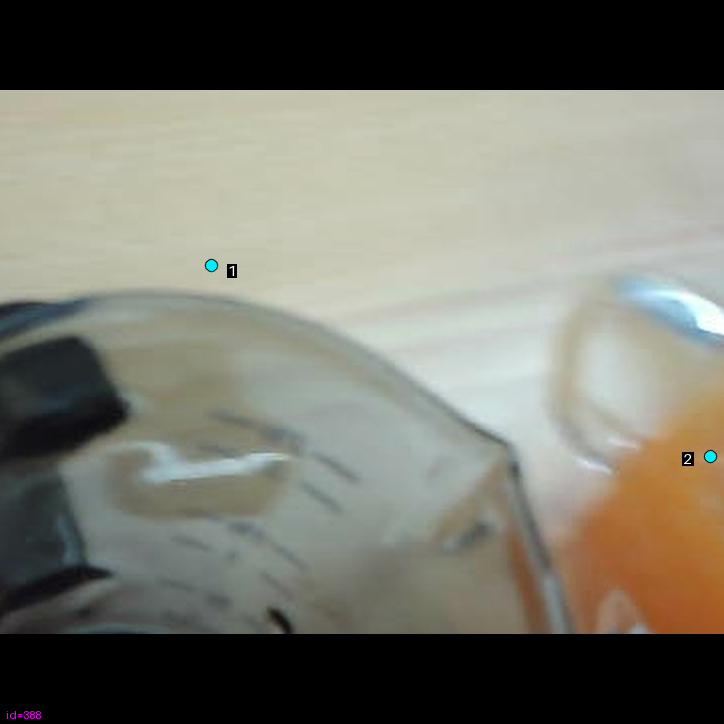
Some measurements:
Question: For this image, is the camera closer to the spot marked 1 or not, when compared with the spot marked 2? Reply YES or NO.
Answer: NO

